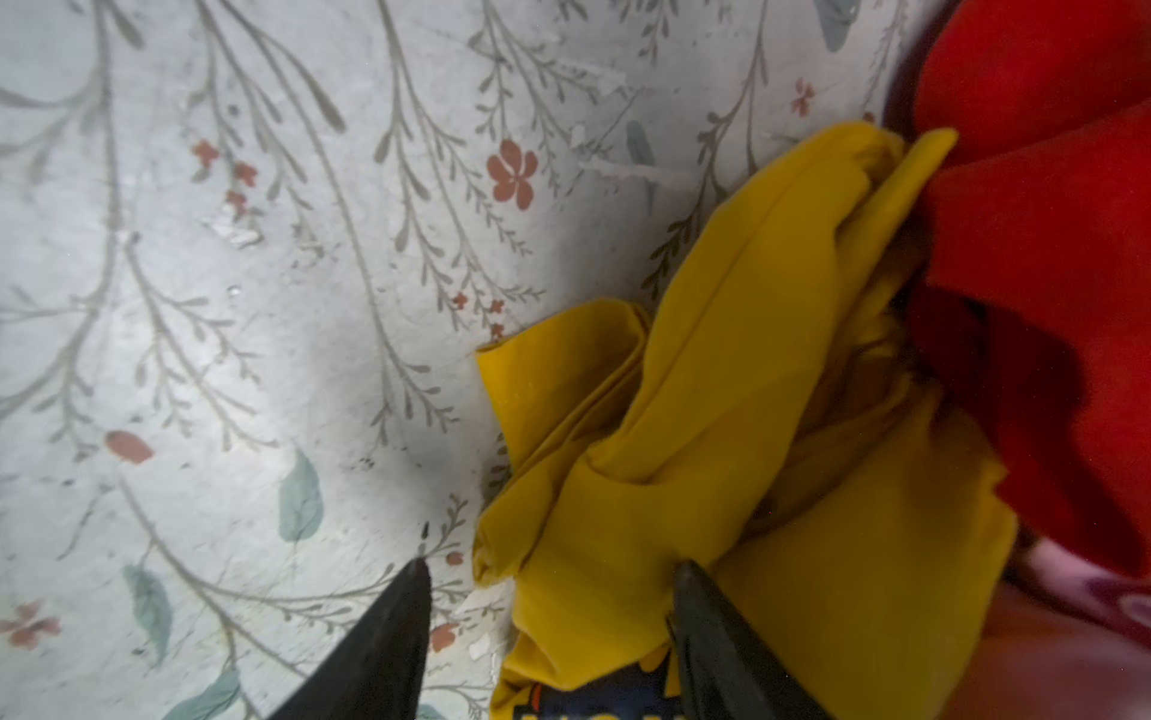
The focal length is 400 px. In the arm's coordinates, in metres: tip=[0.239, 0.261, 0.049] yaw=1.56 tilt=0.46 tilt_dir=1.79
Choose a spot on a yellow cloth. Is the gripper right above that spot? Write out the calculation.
Yellow cloth: at (717, 405)
Spot straight below the gripper: (529, 540)
Offset right in the image ≈ 0.039 m
Offset up in the image ≈ 0.037 m
Image right, in the arm's axes = (cos(yaw), sin(yaw)) = (cos(1.56), sin(1.56)) = (0.011, 1.000)
Image up, in the arm's axes = (-sin(yaw), cos(yaw)) = (-1.000, 0.011)
Move = offset right × image right + offset up × image up = 0.039 × (0.011, 1.000) + 0.037 × (-1.000, 0.011) = (-0.037, 0.039) m
Target = tip + move = (0.239, 0.261) + (-0.037, 0.039) = (0.202, 0.300) m
Distance to move = √((-0.037)² + 0.039²) = 0.054 m
Lined up (within 0.02 m)? 0.054 ≥ 0.02, so no
